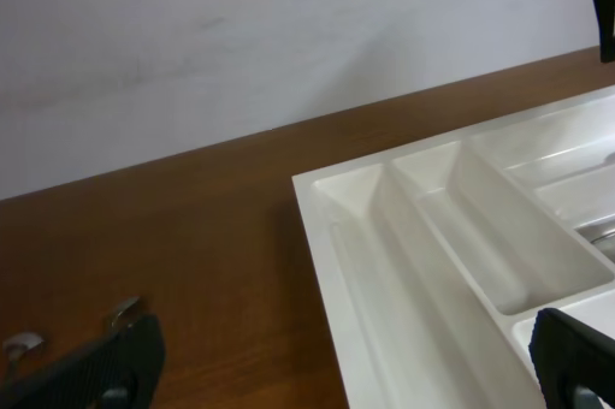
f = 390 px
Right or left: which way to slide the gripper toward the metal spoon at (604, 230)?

right

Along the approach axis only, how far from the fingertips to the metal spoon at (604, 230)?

roughly 202 millimeters

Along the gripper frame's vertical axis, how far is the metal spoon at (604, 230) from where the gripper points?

95 millimeters down

